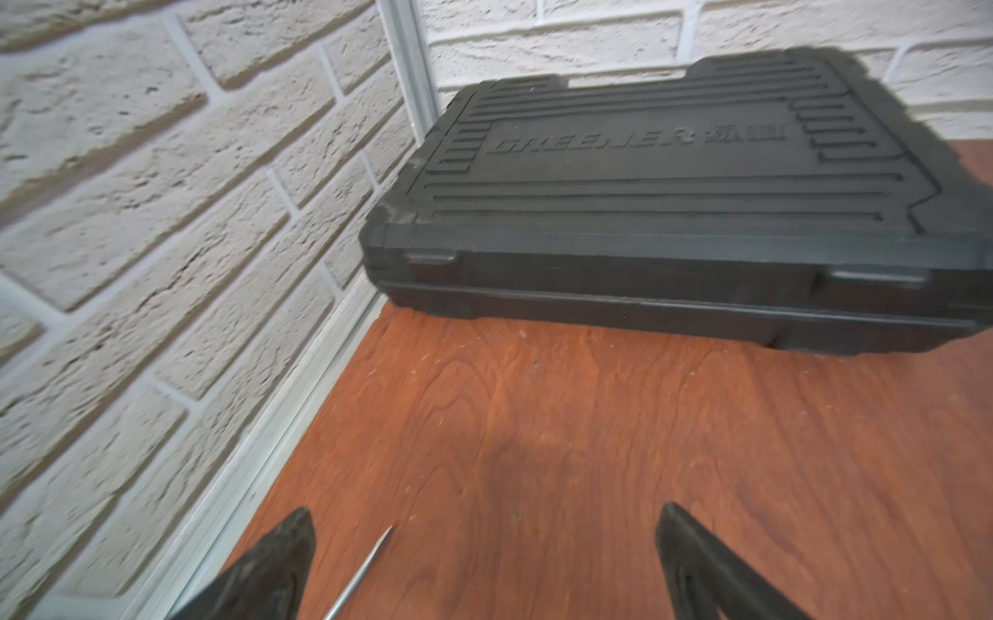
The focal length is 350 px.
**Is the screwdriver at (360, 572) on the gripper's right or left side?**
left

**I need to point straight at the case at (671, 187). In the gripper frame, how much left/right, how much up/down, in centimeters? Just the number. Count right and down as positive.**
11.2, -5.9

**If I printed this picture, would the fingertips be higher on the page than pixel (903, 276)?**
no

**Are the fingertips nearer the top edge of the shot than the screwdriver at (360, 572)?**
yes

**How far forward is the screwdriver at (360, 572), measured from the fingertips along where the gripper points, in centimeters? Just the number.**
4.5

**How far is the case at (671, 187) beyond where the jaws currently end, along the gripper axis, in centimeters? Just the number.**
16.4

